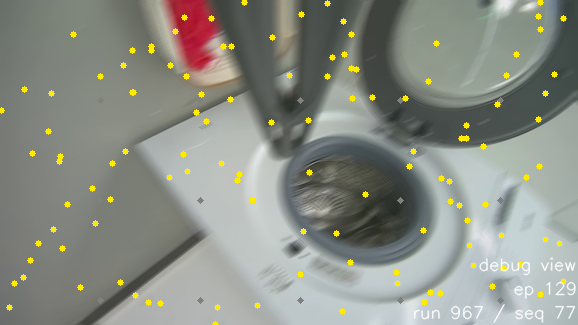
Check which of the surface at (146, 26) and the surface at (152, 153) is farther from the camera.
The surface at (152, 153).

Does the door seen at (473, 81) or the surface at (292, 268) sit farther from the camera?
Probably the door seen at (473, 81).

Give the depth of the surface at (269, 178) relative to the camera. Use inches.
I'd estimate 20.4 in.

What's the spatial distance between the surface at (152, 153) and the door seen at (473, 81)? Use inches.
approx 29.3 in

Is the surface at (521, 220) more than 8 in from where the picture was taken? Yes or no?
Yes.

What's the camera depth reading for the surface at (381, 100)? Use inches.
Around 23.5 in.

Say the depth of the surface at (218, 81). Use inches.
I'd say 19.5 in.

